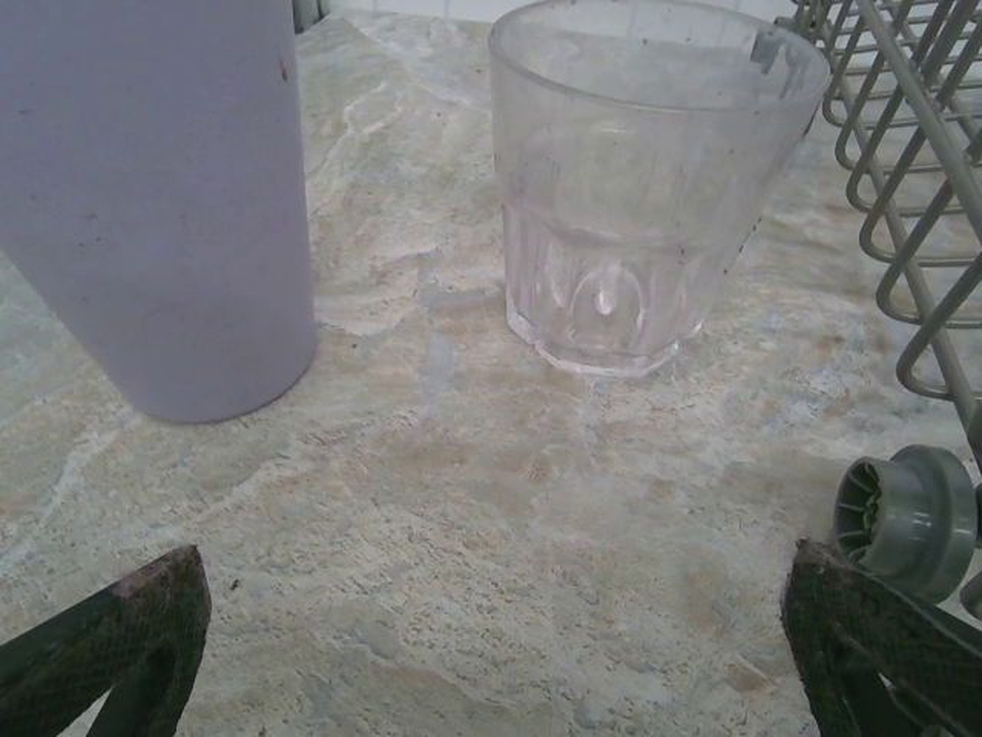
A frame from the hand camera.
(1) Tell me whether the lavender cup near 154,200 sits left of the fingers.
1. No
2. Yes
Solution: 2
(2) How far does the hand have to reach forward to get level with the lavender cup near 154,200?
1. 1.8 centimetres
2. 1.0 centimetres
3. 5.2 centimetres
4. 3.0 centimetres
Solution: 3
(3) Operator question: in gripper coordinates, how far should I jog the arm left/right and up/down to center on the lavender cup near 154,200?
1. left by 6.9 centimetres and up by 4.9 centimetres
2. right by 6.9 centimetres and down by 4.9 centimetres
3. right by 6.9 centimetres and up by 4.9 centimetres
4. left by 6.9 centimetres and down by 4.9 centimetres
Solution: 1
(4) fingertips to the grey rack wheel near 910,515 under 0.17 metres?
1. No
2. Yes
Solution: 2
